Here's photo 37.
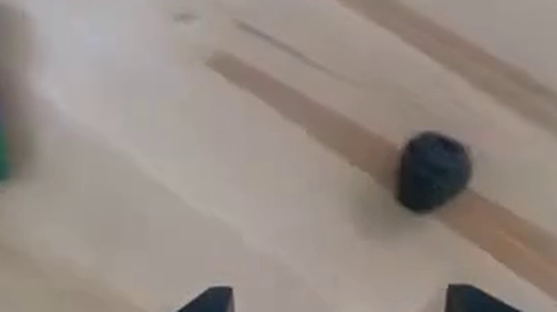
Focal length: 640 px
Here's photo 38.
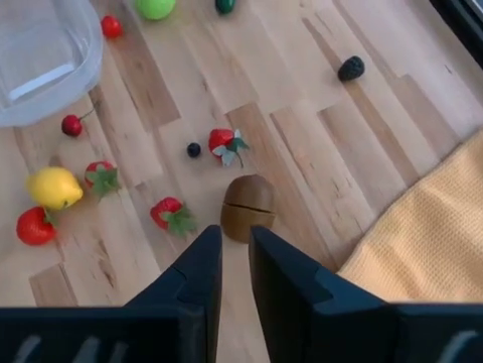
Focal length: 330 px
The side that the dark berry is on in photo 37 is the right.
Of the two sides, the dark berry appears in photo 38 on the right.
